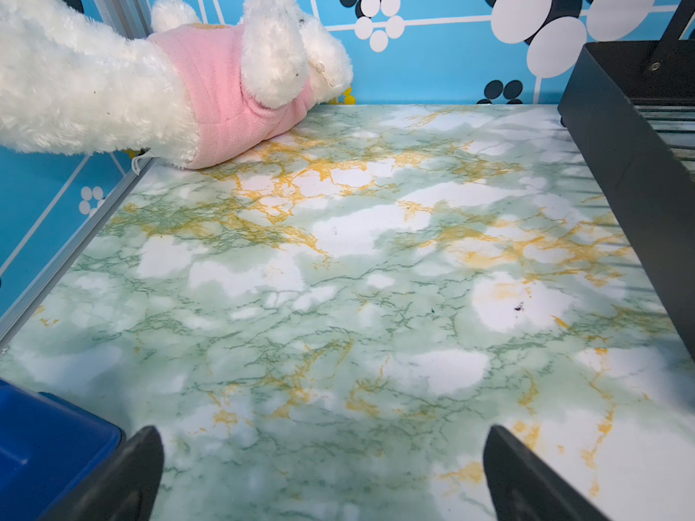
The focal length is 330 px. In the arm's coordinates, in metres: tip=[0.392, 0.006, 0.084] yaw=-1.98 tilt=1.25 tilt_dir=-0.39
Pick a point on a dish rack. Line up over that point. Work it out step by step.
Dish rack: at (662, 106)
Going straight down, the gripper lands at: (327, 502)
Error right in the image ≈ 0.316 m
Error up in the image ≈ 0.270 m
Image right, in the arm's axes = (cos(yaw), sin(yaw)) = (cos(-1.98), sin(-1.98)) = (-0.398, -0.917)
Image up, in the arm's axes = (-sin(yaw), cos(yaw)) = (0.917, -0.398)
Move = error right × image right + error up × image up = 0.316 × (-0.398, -0.917) + 0.270 × (0.917, -0.398) = (0.122, -0.397) m
Target = tip + move = (0.392, 0.006) + (0.122, -0.397) = (0.514, -0.391) m
Distance to move = √(0.122² + (-0.397)²) = 0.415 m
Lined up already (within 0.02 m)? 0.415 ≥ 0.02, so no
